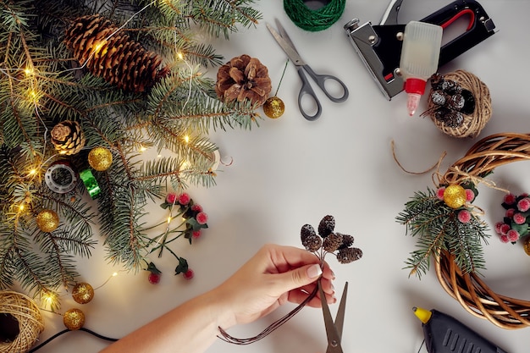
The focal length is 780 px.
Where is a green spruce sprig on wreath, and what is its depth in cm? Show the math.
Location: (444, 228)
Opposite edges: (427, 188), (464, 272)
Apparent size = √((464 − 427)² + (272 − 188)²) = 92 px
Physical size ≈ 11.5 cm
Depth = focal length × physical size / apparent size = 780 × 11.5 / 92 = 97.5 cm
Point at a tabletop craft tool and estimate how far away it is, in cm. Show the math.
Location: (309, 71)
Opposite edges: (268, 24), (321, 113)
Apparent size = √((321 − 268)² + (113 − 24)²) = 104 px
Physical size ≈ 14.0 cm
Depth = focal length × physical size / apparent size = 780 × 14.0 / 104 = 105.0 cm
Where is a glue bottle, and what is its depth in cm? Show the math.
Location: (419, 59)
Opposite edges: (410, 115), (424, 22)
Apparent size = √((424 − 410)² + (115 − 22)²) = 94 px
Physical size ≈ 12.3 cm
Depth = focal length × physical size / apparent size = 780 × 12.3 / 94 = 102.1 cm
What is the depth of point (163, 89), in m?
0.964
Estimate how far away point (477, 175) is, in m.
0.985
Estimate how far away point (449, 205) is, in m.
0.966
